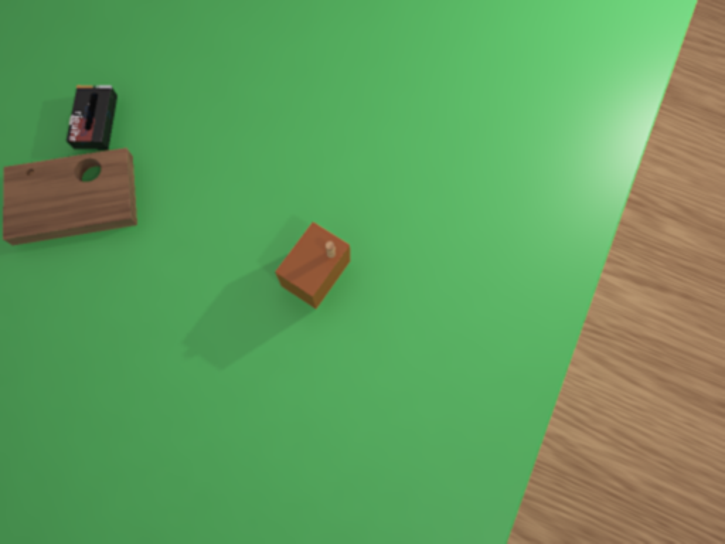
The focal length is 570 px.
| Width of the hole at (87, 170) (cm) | 3 |
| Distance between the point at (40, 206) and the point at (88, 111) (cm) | 12 |
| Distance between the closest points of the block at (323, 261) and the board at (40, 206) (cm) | 17 |
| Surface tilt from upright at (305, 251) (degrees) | 90 |
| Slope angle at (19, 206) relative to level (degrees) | 0 |
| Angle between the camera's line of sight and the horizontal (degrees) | 72 |
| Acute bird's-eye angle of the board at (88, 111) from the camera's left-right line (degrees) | 89 |
